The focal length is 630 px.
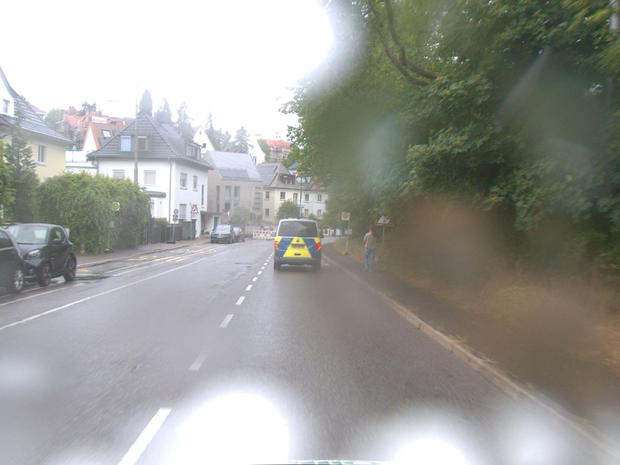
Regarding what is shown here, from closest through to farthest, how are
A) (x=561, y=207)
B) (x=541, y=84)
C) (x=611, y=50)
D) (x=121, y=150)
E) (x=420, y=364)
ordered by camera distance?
(x=611, y=50) → (x=420, y=364) → (x=561, y=207) → (x=541, y=84) → (x=121, y=150)

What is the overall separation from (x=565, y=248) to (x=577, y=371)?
544cm

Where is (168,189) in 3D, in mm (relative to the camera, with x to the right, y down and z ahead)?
(-13582, -3959, 59646)

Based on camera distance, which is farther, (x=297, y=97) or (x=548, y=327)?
(x=297, y=97)

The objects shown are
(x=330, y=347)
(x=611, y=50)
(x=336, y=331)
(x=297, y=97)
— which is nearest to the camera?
(x=611, y=50)

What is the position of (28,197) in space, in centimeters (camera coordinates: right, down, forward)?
(-1551, -181, 3419)

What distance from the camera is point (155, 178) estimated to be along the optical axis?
59903 mm

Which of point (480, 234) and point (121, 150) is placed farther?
point (121, 150)

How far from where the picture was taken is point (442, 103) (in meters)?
14.5

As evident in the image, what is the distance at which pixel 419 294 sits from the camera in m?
14.5

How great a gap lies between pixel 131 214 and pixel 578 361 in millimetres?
32361

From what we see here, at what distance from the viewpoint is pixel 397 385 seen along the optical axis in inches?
245

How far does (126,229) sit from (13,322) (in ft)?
89.5

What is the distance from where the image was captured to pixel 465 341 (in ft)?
26.8

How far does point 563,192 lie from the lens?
11197mm

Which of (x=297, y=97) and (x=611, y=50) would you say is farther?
(x=297, y=97)

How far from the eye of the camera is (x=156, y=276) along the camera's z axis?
65.4ft

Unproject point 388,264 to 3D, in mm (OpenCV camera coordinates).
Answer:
(2971, 1177, 23929)

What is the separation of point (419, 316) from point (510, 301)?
5.07 feet

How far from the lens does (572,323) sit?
8.68 m

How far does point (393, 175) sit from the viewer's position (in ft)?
53.8

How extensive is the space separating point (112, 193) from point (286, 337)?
26.6 meters

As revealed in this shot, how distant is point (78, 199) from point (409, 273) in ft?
59.2
